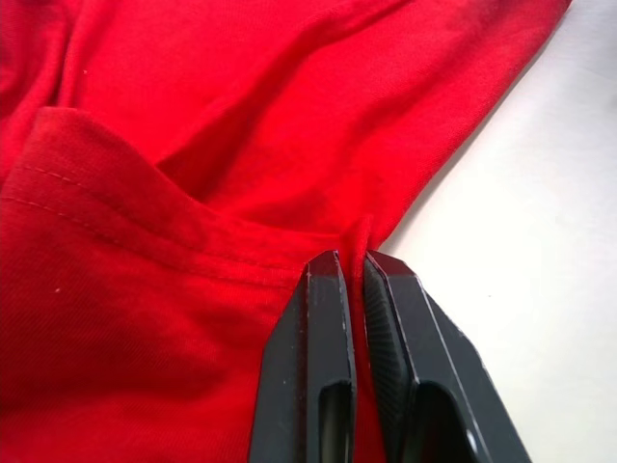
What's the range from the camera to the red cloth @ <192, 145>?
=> 10.8 cm.
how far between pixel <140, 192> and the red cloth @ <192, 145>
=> 2.6 cm.
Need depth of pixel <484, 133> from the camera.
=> 12.4 cm.
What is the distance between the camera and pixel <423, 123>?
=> 12.0 cm.
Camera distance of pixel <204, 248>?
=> 9.5 cm.
